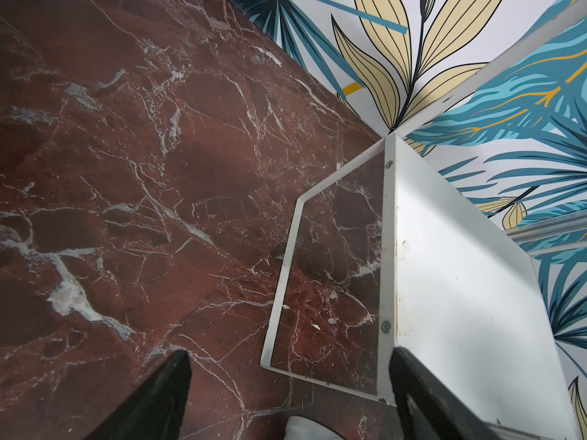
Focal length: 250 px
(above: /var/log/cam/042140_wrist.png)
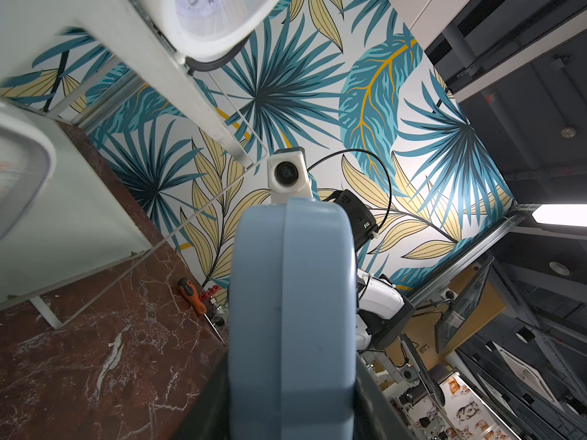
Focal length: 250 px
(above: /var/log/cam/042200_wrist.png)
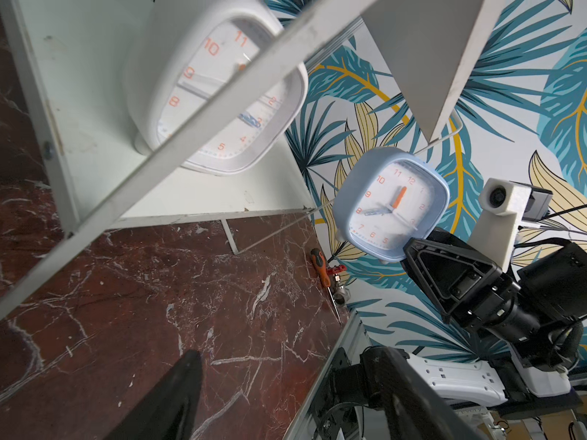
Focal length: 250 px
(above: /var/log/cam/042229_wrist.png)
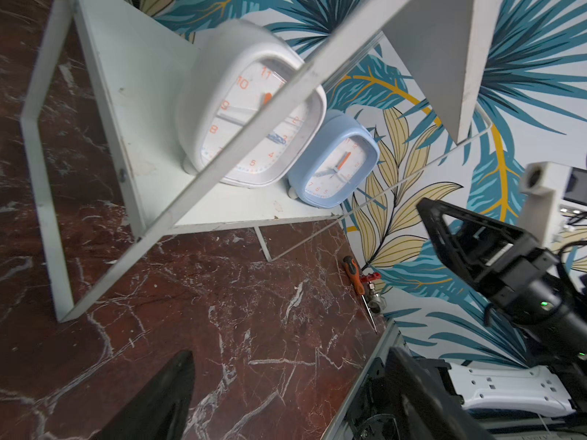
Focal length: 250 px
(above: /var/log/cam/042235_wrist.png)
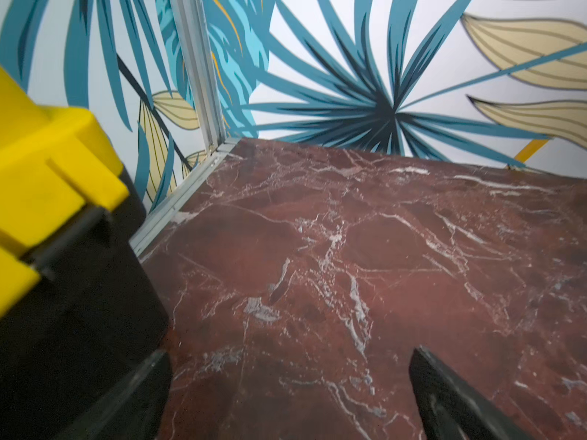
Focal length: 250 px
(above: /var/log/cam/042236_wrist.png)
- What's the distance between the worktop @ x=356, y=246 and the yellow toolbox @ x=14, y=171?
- Approx. 24.5 centimeters.
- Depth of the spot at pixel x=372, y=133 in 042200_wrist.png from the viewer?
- Approx. 76.2 centimeters.
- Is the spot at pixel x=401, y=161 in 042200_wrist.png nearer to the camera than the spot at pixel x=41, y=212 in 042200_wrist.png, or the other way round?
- The spot at pixel x=41, y=212 in 042200_wrist.png.
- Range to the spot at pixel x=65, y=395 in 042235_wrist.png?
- Approx. 19.0 centimeters.
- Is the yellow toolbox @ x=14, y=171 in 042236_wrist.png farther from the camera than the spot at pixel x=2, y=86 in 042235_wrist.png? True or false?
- False.
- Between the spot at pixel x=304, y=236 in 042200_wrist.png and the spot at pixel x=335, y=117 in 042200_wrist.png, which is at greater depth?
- The spot at pixel x=335, y=117 in 042200_wrist.png.
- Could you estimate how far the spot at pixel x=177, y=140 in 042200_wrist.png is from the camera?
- Approx. 74.8 centimeters.
